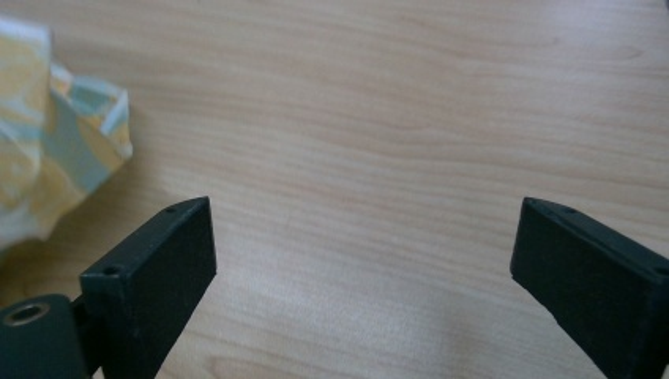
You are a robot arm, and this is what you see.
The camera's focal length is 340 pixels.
Measured from the camera, the closer of pixel (44, 114) and pixel (534, 37) is pixel (44, 114).
As the crow flies, pixel (295, 267) to pixel (609, 169) is 148 millimeters.
Comparing how far pixel (609, 169) and pixel (504, 46) are from the camera, the nearer is pixel (609, 169).
The distance from the camera to pixel (295, 267) is 138 millimeters.
The 3D distance between pixel (44, 114) and pixel (534, 37) comes to 258 millimeters.
Of pixel (519, 349) and pixel (117, 297), the one with the larger depth is pixel (519, 349).
